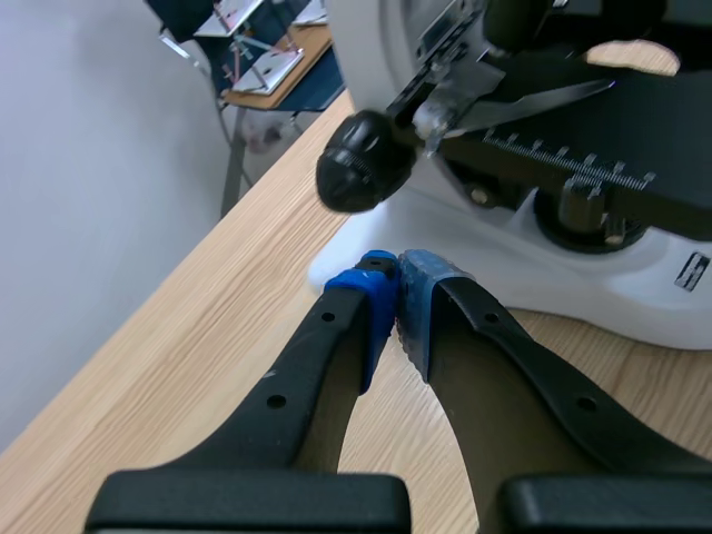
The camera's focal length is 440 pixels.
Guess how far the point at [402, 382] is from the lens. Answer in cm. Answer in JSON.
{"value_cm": 32.9}

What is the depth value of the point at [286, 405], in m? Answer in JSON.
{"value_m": 0.069}

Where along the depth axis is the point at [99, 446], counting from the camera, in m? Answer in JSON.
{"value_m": 0.391}

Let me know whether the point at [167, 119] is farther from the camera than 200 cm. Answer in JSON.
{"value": false}

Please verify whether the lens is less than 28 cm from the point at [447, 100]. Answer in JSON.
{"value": true}

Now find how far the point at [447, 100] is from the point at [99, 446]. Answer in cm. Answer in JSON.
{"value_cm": 41.1}

